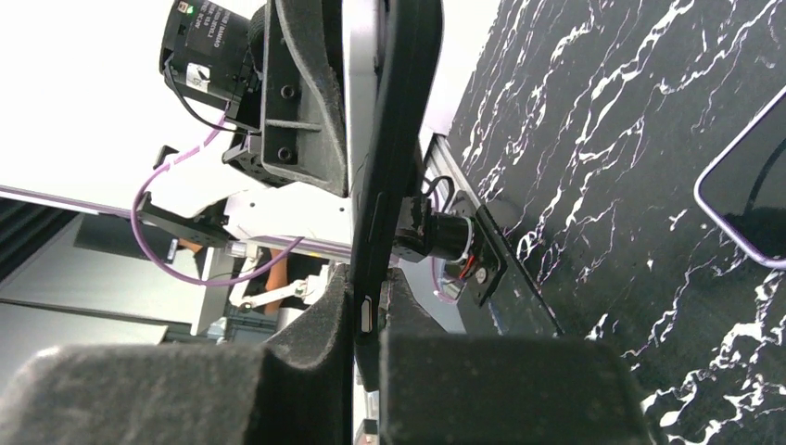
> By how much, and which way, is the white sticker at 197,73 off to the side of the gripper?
The left/right gap between the gripper fingers and the white sticker at 197,73 measures 11.5 centimetres to the left.
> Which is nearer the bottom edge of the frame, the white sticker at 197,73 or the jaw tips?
The jaw tips are closer to the bottom edge than the white sticker at 197,73.
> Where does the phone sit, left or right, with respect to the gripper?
With the gripper as reference, the phone sits to the right.
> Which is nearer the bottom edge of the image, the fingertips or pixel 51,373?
Pixel 51,373 is nearer the bottom of the image than the fingertips.
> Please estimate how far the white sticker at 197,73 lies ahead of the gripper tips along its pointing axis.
To be level with the white sticker at 197,73, the gripper must still advance 15.7 centimetres.
